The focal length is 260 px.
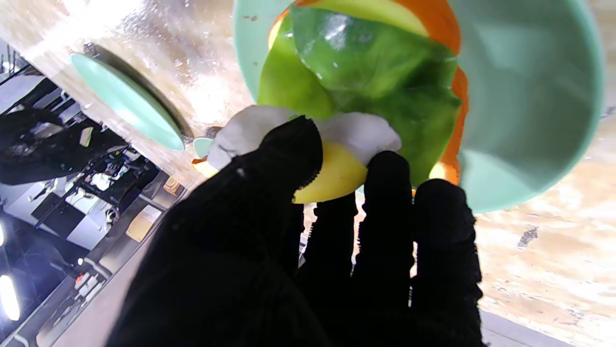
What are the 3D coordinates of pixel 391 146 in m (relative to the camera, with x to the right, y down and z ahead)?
(0.037, -0.013, 0.115)

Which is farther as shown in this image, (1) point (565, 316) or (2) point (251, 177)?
(1) point (565, 316)

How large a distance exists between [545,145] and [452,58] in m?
0.057

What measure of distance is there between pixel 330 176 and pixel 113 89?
15.65 inches

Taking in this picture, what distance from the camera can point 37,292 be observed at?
3364 millimetres

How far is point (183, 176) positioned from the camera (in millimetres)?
674

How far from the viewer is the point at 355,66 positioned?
0.105 meters

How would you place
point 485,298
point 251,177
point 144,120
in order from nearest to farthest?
point 251,177
point 485,298
point 144,120

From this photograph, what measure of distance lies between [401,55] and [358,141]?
0.036 metres

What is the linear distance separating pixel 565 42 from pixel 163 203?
3.157 ft

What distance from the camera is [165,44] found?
0.232 metres

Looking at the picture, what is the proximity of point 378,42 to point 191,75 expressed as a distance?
211 mm

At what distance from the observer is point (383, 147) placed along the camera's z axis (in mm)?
113

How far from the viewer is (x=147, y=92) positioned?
0.329m

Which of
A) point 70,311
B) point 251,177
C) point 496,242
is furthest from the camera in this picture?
point 70,311

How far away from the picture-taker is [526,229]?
18.5 cm

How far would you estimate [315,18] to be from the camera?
0.099 meters

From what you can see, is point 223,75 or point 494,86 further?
point 223,75

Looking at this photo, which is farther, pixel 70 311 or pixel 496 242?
pixel 70 311

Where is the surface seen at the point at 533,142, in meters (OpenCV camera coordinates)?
(0.101, -0.015, 0.115)

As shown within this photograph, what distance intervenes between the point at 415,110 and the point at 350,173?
0.142 ft

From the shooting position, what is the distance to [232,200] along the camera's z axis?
0.068 meters

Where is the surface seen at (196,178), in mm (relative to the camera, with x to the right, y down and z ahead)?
(-251, 2, 605)
